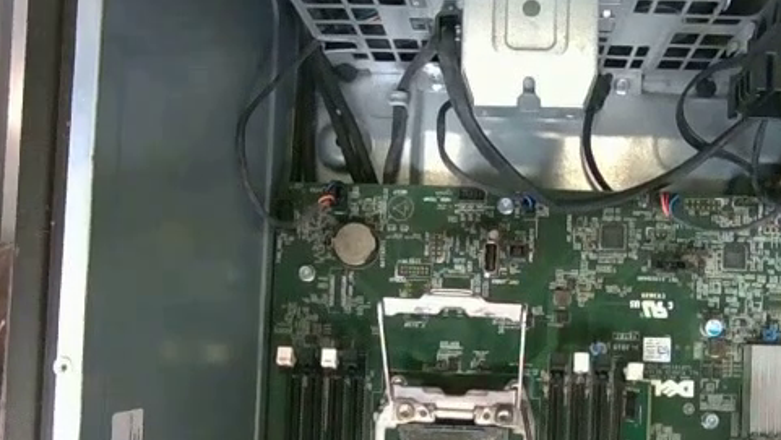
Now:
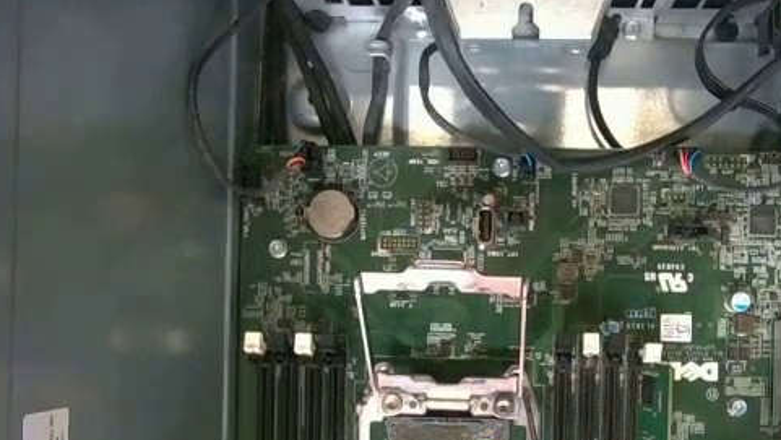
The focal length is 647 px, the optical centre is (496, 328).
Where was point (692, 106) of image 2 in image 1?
[674, 153]
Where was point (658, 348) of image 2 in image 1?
[640, 367]
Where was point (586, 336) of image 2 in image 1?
[577, 356]
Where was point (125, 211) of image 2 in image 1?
[188, 244]
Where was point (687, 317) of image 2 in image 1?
[667, 340]
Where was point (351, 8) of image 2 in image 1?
[376, 63]
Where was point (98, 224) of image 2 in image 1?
[169, 256]
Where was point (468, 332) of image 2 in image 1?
[473, 350]
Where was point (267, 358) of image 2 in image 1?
[295, 369]
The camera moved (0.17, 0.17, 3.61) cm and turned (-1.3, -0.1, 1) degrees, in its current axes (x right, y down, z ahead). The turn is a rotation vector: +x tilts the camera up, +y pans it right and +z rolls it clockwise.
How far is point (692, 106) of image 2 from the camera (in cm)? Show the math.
Match in image 1: (674, 153)
Lens distortion: small
Corrected for the turn = (674, 153) rotated by (1.3, 0.1, -1) degrees = (673, 134)
Disparity in y = 134 - 106 = 28 px
Pixels from centre = 134 - 328 = -194 px
Depth = (focal length * move down - pixels from centre * move ahead) / disparity = (647 * 0.17 - (-194) * 3.61) / 28 = (109.99 - (-700.34)) / 28 = 810.33 / 28 = 28.9 cm
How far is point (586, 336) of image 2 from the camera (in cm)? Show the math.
Match in image 1: (577, 356)
Lens distortion: small
Corrected for the turn = (577, 356) rotated by (1.3, 0.1, -1) degrees = (578, 340)
Disparity in x = 578 - 586 = -8 px, too small to triangulate
Estimated depth ~ 25.2 cm
